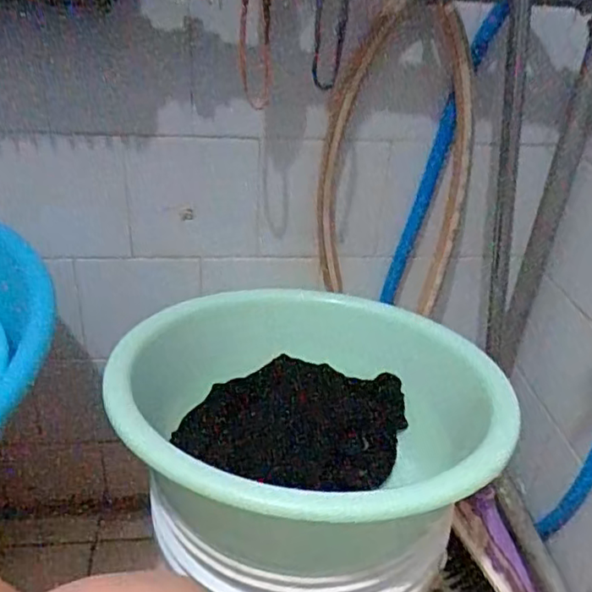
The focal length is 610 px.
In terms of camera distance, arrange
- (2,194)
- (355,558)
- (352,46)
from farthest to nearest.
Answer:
(2,194)
(352,46)
(355,558)

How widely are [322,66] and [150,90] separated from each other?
155 mm

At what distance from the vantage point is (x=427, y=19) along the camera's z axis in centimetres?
62.4

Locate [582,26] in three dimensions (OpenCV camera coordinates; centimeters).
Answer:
(27.5, -25.9, 58.9)

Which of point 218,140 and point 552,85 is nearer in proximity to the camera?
point 552,85

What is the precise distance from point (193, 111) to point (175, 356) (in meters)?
0.246

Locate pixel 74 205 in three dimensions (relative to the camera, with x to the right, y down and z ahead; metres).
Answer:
(-0.269, -0.109, 0.743)

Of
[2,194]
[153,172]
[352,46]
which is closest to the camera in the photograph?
[352,46]

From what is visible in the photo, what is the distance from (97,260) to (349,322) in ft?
1.062

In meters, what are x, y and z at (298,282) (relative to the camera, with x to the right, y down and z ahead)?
(0.004, -0.018, 0.784)

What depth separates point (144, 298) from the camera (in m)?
0.844

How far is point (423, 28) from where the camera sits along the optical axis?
0.635 metres

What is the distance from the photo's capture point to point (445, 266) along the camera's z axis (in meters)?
0.748

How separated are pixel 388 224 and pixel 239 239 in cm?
18.2

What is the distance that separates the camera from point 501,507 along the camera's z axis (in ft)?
2.571

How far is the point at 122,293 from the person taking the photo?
2.739ft

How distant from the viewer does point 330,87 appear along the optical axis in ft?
1.950

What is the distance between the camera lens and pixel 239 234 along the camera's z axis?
2.420ft

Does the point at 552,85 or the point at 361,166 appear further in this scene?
the point at 361,166

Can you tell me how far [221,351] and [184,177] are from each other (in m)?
0.200

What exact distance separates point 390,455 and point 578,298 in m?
0.298

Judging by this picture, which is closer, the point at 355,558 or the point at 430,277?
the point at 355,558

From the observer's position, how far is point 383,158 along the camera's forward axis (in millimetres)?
706
